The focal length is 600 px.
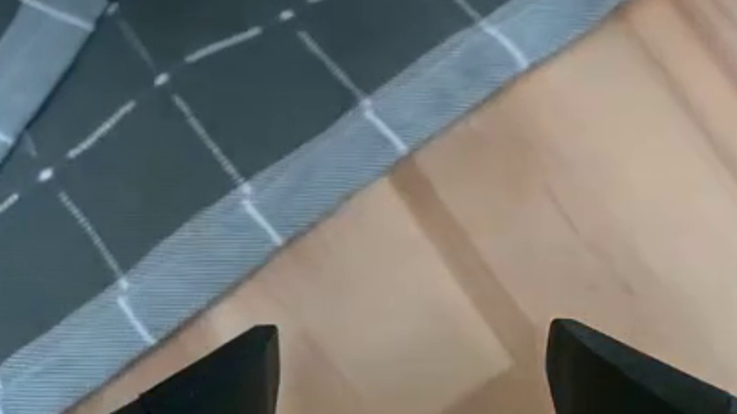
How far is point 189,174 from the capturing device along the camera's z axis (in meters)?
0.133

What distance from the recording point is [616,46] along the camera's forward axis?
13.5cm

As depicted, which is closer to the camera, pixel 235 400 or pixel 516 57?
pixel 235 400

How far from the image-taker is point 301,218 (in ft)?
0.416

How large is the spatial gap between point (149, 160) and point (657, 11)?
11.9 cm

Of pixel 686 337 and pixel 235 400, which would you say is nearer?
pixel 235 400

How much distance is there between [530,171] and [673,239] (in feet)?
0.104

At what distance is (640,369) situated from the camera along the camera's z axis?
83mm

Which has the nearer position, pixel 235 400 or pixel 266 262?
pixel 235 400

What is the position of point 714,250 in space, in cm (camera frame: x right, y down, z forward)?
(7.0, 0.9, 11.9)

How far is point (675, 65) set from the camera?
0.132 m

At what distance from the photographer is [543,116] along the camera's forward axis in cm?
13.1

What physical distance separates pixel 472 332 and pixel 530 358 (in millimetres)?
12

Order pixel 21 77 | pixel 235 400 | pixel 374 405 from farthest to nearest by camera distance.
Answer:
pixel 21 77, pixel 374 405, pixel 235 400

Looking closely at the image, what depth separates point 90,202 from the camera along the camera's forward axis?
0.133 meters

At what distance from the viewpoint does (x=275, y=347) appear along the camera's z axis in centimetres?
10.1

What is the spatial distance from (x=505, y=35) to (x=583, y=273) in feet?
0.186

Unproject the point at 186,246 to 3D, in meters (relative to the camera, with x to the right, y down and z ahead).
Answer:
(-0.039, 0.009, 0.127)

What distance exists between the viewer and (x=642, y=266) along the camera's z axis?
119 mm

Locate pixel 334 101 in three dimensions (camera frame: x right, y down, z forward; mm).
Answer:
(-8, -24, 136)

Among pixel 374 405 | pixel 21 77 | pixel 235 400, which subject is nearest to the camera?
pixel 235 400

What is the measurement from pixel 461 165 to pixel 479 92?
0.018m

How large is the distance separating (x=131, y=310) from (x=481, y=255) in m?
0.074
